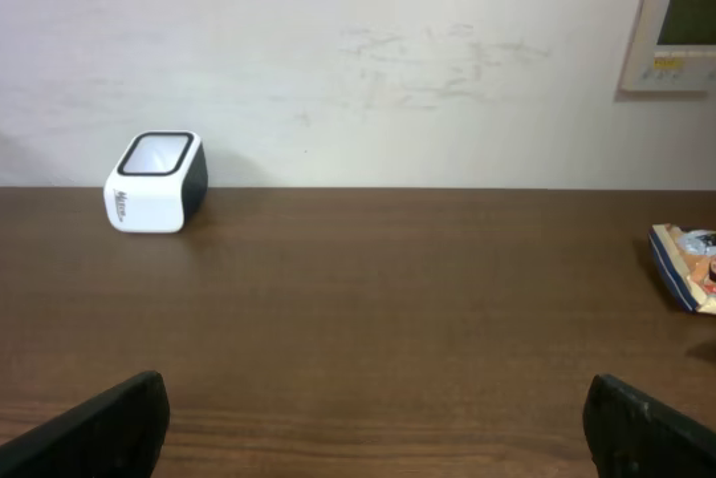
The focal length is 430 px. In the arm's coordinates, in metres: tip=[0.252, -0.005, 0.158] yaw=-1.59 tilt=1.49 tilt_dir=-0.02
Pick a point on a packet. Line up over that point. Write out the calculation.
Packet: at (710, 264)
Where the gripper would land: below the image
Gap right in the image ≈ 0.310 m
Gap up in the image ≈ 0.269 m
Image right, in the arm's axes = (cos(yaw), sin(yaw)) = (cos(-1.59), sin(-1.59)) = (-0.019, -1.000)
Image up, in the arm's axes = (-sin(yaw), cos(yaw)) = (1.000, -0.019)
Move = gap right × image right + gap up × image up = 0.310 × (-0.019, -1.000) + 0.269 × (1.000, -0.019) = (0.263, -0.315) m
New position = tip + move = (0.252, -0.005) + (0.263, -0.315) = (0.515, -0.320) m
Distance to move = √(0.263² + (-0.315)²) = 0.410 m
Lined up before moving (within 0.02 m)? 0.410 ≥ 0.02, so no
